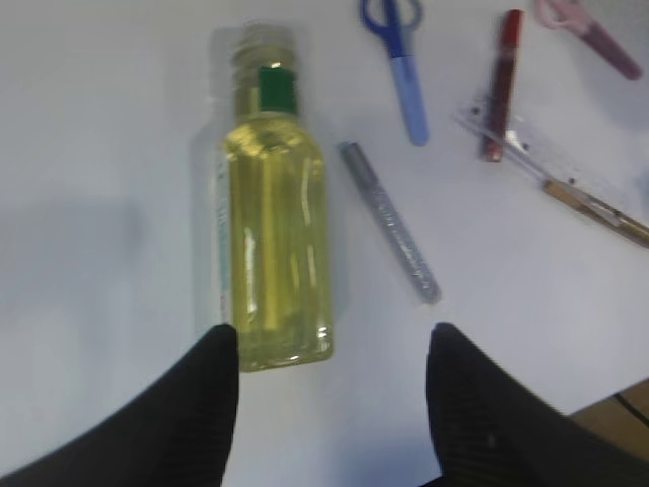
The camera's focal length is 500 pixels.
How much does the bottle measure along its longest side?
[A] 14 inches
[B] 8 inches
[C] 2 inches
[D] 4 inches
B
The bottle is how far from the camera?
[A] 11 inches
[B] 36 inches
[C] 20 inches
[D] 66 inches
A
